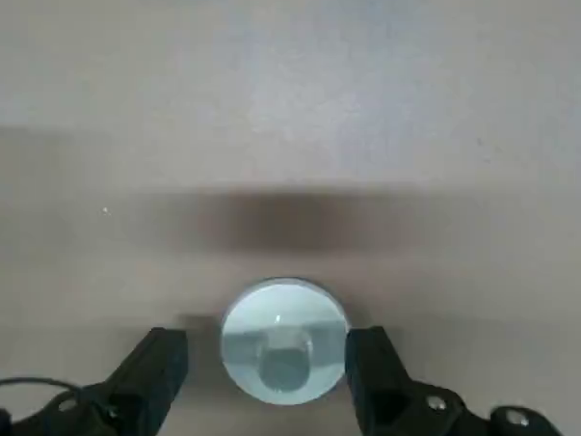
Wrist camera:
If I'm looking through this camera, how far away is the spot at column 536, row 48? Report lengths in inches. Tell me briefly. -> About 6.1 in from the camera.
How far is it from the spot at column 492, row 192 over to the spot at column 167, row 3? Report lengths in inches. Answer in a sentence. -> It comes to 6.5 in.
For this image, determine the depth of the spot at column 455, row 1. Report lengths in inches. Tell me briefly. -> Approximately 6.1 in.
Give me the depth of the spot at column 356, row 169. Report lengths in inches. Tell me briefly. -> Close to 6.5 in.
